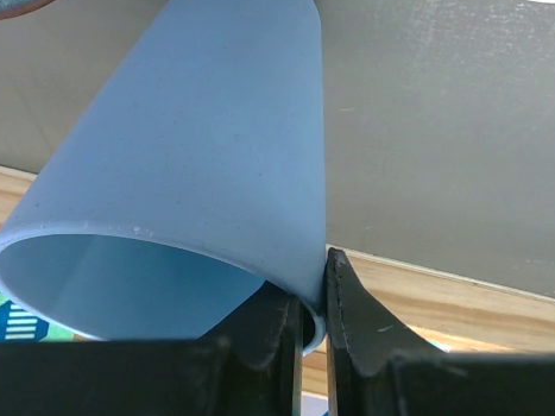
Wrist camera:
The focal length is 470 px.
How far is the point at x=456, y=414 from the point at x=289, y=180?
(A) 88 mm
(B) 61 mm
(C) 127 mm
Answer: (A) 88 mm
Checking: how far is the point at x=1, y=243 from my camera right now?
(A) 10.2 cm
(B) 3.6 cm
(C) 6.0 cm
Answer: (A) 10.2 cm
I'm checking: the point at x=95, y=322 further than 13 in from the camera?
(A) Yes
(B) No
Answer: (B) No
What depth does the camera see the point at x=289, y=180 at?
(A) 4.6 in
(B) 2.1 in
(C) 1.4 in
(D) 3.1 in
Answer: (A) 4.6 in
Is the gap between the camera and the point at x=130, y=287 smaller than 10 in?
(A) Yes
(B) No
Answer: (A) Yes
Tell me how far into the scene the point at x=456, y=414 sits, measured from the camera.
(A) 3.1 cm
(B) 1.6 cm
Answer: (A) 3.1 cm
